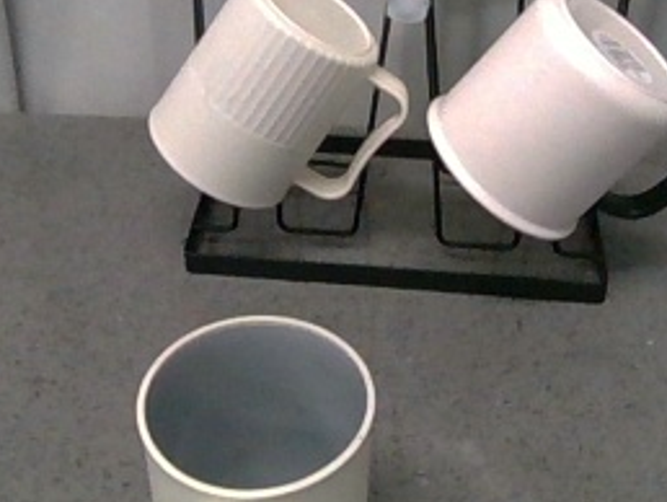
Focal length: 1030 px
**What's the spatial distance between pixel [275, 112] and pixel [536, 410]? Answer in centimeters. Answer in JSON.**
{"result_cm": 18.4}

**Can you tell how far pixel [96, 159] is from the camera? Answer in centimeters. Answer in JSON.**
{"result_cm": 65.6}

**Check which of pixel [68, 231] and pixel [125, 412] is farther from the camera. Answer in JSON.**
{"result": "pixel [68, 231]"}

**If you measured straight from pixel [399, 487] to pixel [65, 329] with a ruler, what would you get? Answer in centimeters. Answer in JSON.**
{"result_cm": 19.0}

**Please tell me whether pixel [65, 329] or pixel [399, 487] is farther from the camera. Answer in JSON.**
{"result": "pixel [65, 329]"}

**Estimate how far from the lens pixel [536, 410] is. Answer in centimeters. Answer in JSON.**
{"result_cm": 49.1}

**How far back from the lens is pixel [275, 112]? Answer in centimeters. Answer in JSON.**
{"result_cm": 47.8}

